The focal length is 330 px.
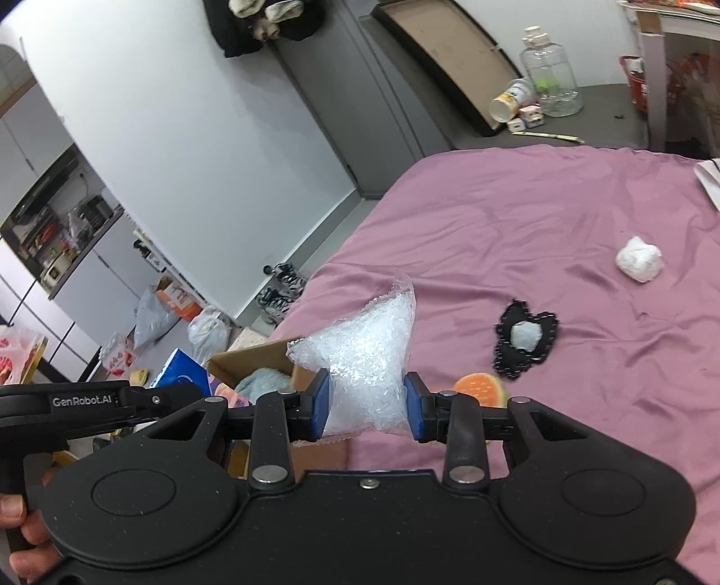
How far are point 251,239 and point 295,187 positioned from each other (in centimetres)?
32.1

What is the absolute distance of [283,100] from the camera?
1.321 metres

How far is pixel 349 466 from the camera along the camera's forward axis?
0.976ft

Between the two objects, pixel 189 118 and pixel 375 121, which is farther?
pixel 375 121

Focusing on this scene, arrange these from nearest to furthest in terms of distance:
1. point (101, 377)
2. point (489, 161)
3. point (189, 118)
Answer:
point (489, 161)
point (189, 118)
point (101, 377)

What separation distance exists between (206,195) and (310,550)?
55.68 inches

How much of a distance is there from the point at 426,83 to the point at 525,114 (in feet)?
0.772

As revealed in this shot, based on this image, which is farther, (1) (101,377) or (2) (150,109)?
(1) (101,377)

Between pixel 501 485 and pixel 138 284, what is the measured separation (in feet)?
8.465

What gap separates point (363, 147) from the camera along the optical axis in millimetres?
1455

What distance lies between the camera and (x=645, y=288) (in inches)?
9.68

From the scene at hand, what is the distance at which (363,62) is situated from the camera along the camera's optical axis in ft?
3.464

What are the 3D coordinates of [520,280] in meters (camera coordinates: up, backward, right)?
(0.018, -0.335, 0.163)

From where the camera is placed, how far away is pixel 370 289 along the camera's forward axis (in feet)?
1.445

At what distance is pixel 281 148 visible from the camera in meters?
1.381

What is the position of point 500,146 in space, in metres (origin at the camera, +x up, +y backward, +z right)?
(0.322, -0.628, 0.280)

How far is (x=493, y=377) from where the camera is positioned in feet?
0.861
